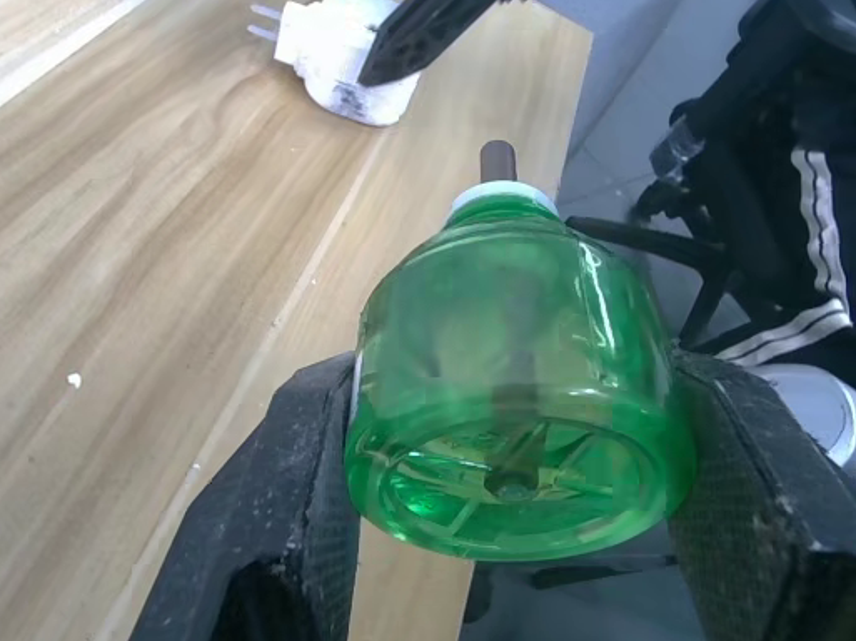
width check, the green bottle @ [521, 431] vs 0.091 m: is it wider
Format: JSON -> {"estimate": false}
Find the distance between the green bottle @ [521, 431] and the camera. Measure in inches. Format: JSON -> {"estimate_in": 2.9}
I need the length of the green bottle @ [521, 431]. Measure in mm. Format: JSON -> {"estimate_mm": 55}
